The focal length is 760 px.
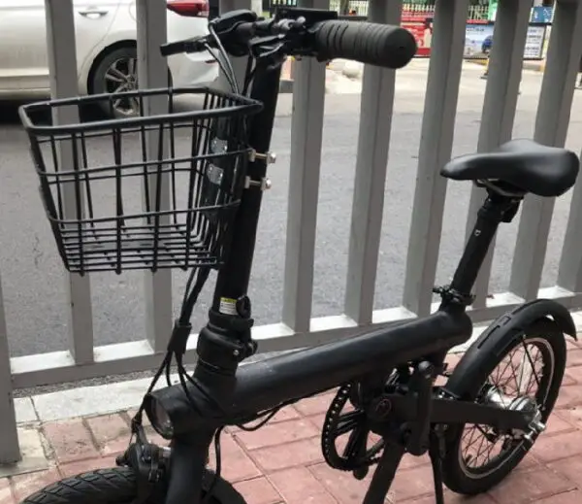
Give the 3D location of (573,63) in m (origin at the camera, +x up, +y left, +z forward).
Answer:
(0.81, -1.22, 3.30)

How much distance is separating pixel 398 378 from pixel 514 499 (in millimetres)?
803

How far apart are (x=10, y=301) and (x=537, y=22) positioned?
13.5 m

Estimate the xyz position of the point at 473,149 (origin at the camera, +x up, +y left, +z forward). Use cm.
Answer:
(110, -196, 818)

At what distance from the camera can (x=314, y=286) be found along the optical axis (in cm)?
458

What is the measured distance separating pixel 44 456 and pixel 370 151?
65.2 inches

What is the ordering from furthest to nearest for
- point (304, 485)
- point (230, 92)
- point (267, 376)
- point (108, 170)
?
point (304, 485)
point (267, 376)
point (230, 92)
point (108, 170)

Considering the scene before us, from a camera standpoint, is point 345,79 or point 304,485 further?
point 345,79

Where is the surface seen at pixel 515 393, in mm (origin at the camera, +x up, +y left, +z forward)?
(-480, -762, 2590)

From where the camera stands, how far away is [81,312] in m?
2.76

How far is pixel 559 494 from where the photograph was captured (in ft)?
8.59

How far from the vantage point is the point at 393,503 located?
2.52m

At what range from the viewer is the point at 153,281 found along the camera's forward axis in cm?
285

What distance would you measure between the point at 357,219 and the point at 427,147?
0.42 m

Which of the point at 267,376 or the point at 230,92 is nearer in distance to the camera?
the point at 230,92

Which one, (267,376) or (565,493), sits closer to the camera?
(267,376)

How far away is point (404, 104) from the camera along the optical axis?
11.4 m

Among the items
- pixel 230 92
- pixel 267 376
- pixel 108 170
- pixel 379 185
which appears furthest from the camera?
pixel 379 185

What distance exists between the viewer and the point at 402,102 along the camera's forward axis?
38.0 feet

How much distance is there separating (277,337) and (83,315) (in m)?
0.80

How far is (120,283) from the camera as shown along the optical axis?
450 cm

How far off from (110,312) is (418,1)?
828cm

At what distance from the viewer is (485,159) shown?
201cm
